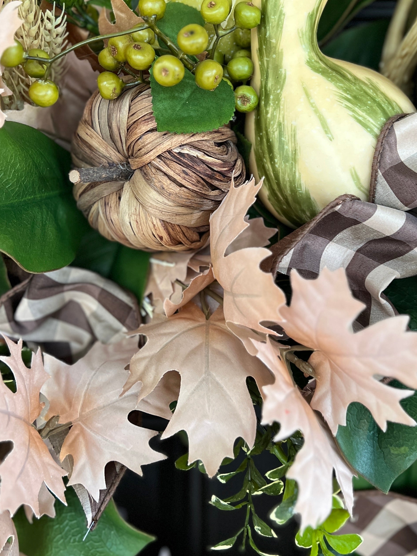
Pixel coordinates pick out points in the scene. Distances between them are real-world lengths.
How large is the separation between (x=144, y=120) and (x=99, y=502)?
0.31 m

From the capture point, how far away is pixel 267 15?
44 cm

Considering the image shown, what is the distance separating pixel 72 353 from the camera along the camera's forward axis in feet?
1.88

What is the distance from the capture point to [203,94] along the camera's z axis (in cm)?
43

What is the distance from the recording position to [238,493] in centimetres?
48

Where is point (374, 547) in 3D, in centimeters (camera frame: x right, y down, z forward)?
(17, 28, 64)

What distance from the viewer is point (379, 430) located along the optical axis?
0.46 metres

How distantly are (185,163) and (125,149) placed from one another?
0.18ft

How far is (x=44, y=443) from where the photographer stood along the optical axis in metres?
0.47

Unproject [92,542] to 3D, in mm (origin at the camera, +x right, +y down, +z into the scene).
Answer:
(-107, 245, 573)

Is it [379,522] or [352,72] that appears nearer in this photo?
[352,72]

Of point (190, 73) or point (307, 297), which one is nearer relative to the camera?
point (307, 297)

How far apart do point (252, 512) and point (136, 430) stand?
0.11 metres

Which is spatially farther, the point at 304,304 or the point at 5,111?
the point at 5,111

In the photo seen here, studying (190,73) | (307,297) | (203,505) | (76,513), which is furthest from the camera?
(203,505)

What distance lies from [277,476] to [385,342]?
0.18 metres

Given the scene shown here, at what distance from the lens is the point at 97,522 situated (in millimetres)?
567

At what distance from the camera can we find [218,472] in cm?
61

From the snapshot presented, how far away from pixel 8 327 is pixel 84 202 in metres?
0.14

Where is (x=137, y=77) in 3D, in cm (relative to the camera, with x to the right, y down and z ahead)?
(-6, -16, 47)

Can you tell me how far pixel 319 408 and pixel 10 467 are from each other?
227 millimetres

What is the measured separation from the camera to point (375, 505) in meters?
0.62

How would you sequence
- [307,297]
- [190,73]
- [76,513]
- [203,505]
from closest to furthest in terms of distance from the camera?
[307,297], [190,73], [76,513], [203,505]
